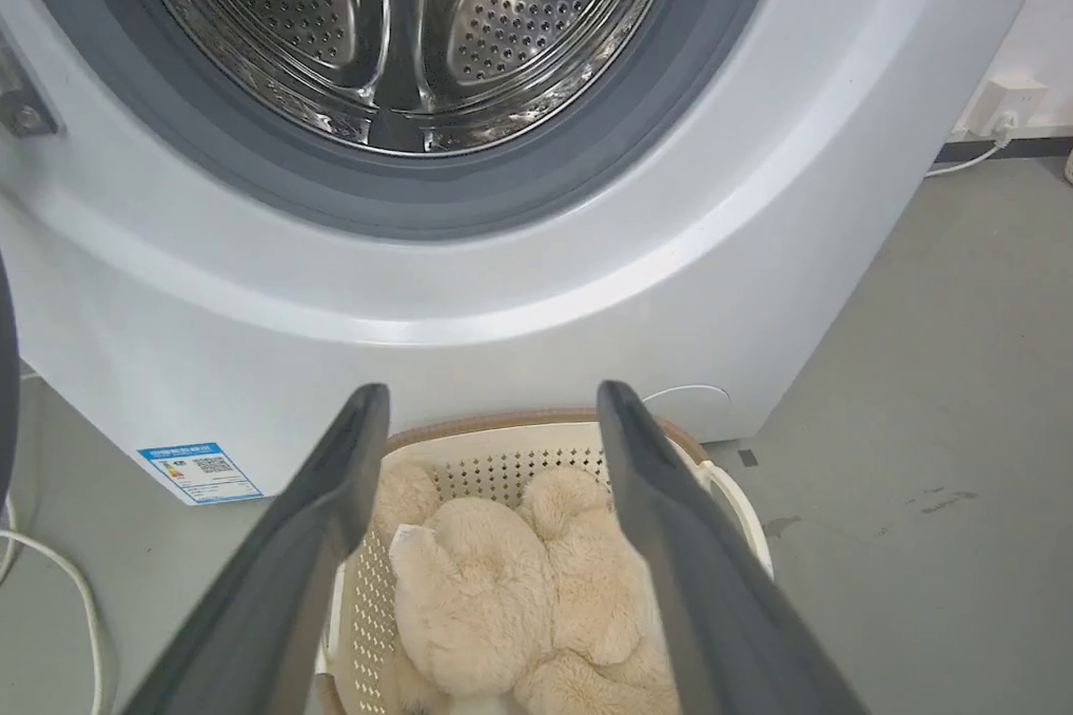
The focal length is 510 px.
Teleop here, how wide is the plush seen at (470, 560) so I can set the jaws? (Unit: mm) Roughly is fine. Digits only. Answer: 114
what's the real distance the basket seen at (485, 455) to the plush seen at (470, 560)
(Unit: mm) Roughly is fine. Digits only. Answer: 113
So how far away from us is the basket seen at (485, 455) in this picture? (Unit: mm) Roughly is fine. Digits only. Answer: 464
From the camera, how far is the plush seen at (470, 560)? (Unit: mm) Roughly is fine. Digits only. Answer: 368
